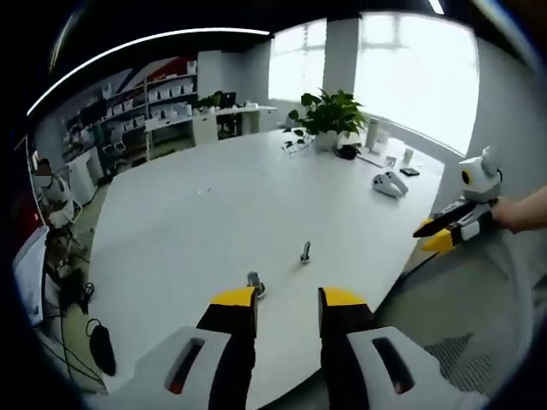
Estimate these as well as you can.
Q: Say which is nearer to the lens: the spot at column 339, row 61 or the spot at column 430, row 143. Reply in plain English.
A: I'd say the spot at column 430, row 143.
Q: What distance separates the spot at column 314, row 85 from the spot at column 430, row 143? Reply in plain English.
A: Around 2.3 m.
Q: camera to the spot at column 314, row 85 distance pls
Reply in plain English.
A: Looks like 2.8 m.
